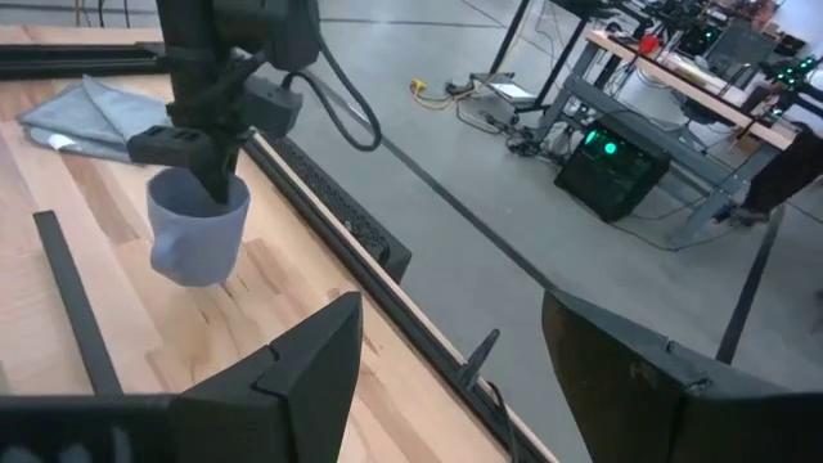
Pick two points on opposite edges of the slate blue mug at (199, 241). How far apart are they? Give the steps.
Real size ≈ 10.4 cm
Edges: (199, 181), (199, 286)
Size in the image = 286 - 181 = 105 px
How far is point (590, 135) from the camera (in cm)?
249.0
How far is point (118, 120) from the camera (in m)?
0.596
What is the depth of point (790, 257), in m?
3.041
